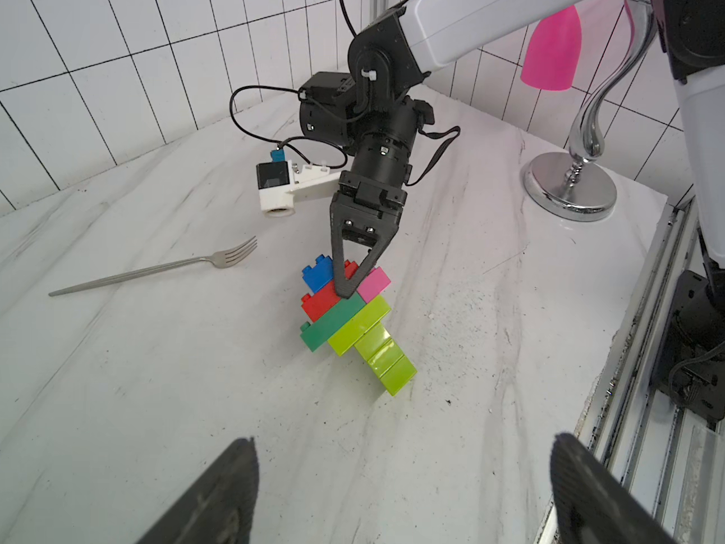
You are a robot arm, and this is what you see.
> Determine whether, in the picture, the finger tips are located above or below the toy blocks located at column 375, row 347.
In the picture, the finger tips are below the toy blocks located at column 375, row 347.
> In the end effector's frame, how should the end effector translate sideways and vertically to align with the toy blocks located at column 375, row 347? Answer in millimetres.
Move 19 millimetres left and 165 millimetres down.
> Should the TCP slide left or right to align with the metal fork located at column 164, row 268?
From what I can see, left.
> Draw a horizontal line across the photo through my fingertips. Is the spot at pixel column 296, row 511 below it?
Yes.
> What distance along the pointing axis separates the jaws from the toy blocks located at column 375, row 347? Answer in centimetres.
Close to 21.7 centimetres.
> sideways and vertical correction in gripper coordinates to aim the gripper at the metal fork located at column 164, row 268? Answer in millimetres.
You'd move 267 millimetres left and 140 millimetres down.
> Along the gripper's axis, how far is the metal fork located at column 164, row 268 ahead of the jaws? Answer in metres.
The metal fork located at column 164, row 268 is 0.311 metres ahead.
